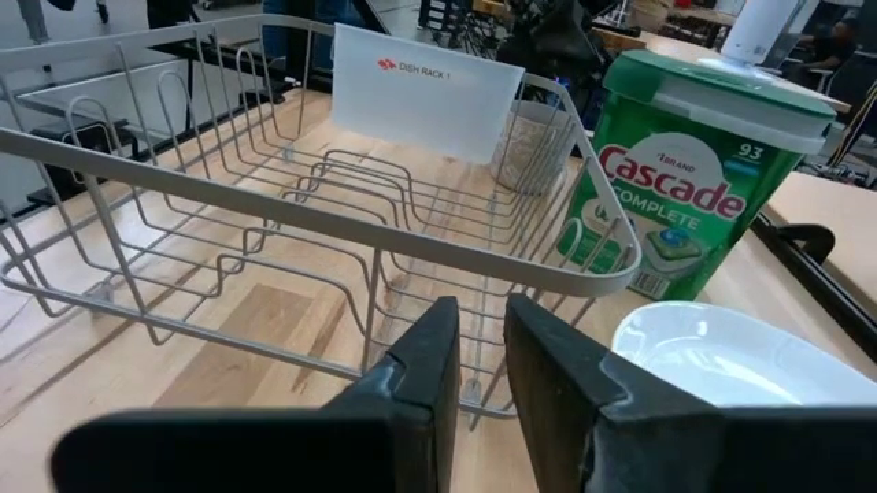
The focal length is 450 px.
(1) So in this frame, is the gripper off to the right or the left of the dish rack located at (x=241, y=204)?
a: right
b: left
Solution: a: right
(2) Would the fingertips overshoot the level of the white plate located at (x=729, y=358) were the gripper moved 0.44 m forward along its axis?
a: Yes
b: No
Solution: a: Yes
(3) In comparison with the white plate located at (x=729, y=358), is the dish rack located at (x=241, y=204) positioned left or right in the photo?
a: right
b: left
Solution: b: left
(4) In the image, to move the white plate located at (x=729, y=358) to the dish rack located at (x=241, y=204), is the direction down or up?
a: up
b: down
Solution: a: up
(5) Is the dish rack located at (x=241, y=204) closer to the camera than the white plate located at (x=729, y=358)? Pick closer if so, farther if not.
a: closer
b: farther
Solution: a: closer
